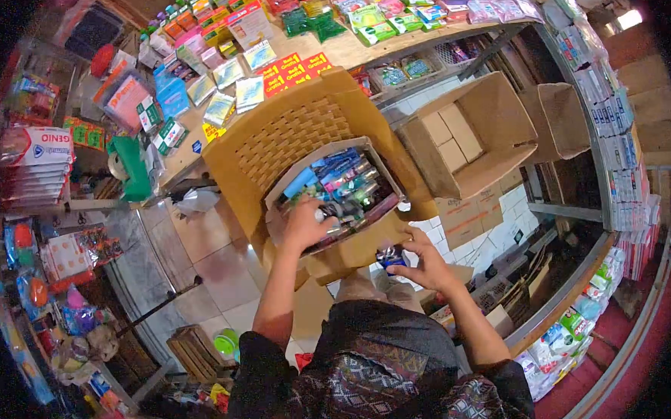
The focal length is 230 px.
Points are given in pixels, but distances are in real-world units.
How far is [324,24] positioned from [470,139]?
2.366 feet

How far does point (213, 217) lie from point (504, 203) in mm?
1931

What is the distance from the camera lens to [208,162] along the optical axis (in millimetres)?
531

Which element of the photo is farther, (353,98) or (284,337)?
(353,98)

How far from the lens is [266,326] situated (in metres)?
0.390

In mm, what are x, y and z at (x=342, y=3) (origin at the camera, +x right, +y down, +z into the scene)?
(20, -562, 447)

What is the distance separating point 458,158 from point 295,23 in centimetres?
78.2

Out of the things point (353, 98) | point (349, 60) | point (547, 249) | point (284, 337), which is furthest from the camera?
point (547, 249)

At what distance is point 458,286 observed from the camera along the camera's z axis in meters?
0.370

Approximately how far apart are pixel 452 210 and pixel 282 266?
119.2 centimetres

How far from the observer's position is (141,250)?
49.98 inches

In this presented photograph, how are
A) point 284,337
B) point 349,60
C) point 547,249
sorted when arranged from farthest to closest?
point 547,249
point 349,60
point 284,337

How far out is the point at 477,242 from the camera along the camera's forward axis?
4.309 ft

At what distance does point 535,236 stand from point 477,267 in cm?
58.2

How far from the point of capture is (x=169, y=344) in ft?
3.885

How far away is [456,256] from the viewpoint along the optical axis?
1329mm

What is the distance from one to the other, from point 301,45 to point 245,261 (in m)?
1.181

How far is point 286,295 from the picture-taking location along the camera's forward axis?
0.421m

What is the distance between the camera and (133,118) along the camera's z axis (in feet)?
1.444

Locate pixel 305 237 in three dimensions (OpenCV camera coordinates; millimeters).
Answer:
(-59, 55, 448)

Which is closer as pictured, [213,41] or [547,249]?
[213,41]

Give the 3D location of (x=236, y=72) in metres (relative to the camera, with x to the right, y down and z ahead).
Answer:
(-0.258, -0.354, 0.487)
